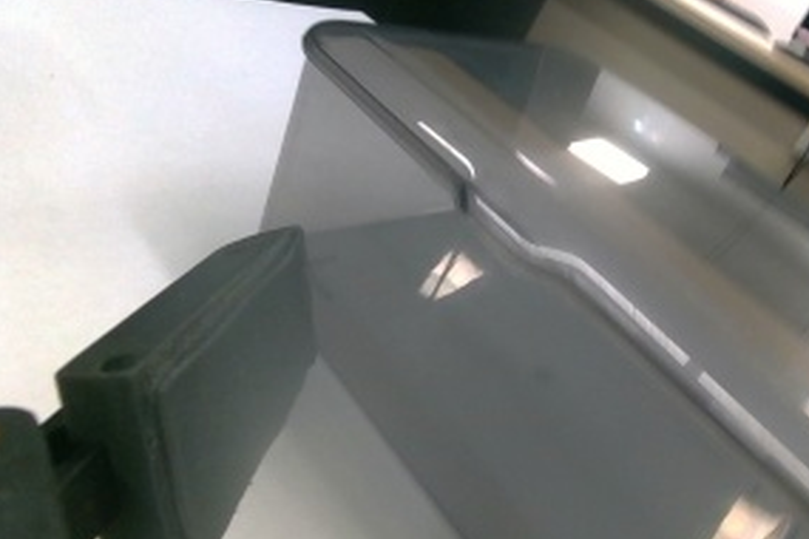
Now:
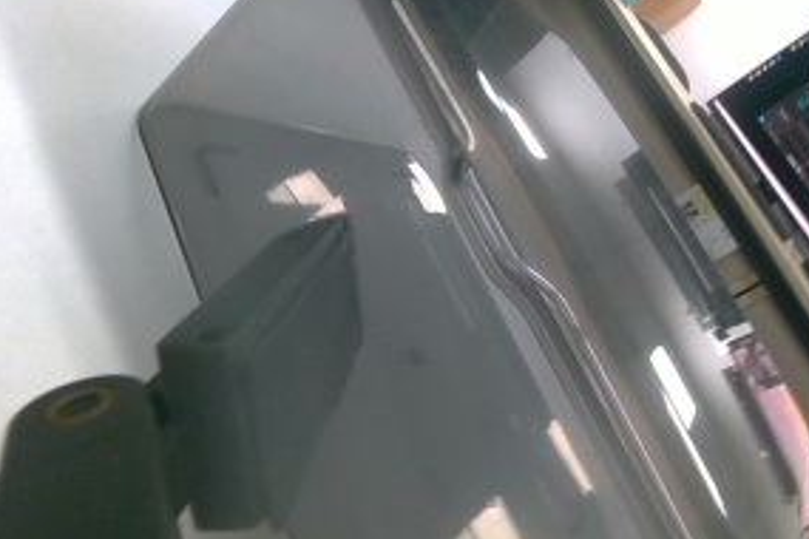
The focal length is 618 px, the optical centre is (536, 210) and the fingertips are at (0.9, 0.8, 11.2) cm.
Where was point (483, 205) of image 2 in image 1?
[492, 217]
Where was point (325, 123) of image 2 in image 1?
[393, 209]
